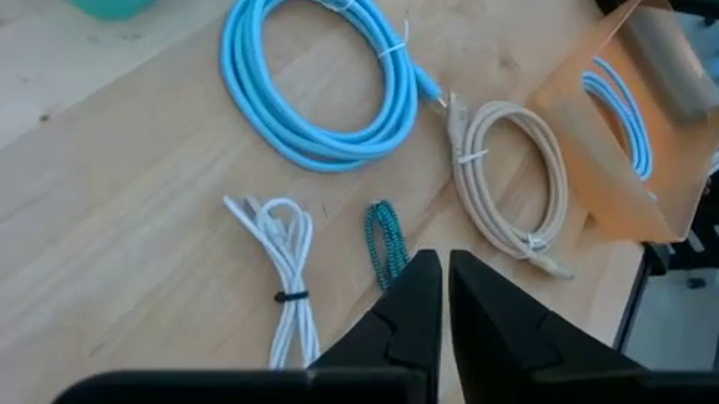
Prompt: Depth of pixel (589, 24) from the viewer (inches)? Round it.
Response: ~21 inches

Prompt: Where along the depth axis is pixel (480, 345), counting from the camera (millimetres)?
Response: ~79 millimetres

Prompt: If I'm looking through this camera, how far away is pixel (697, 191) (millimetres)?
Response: ~491 millimetres

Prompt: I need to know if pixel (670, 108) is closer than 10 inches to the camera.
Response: no

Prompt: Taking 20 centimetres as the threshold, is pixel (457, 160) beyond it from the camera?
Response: yes

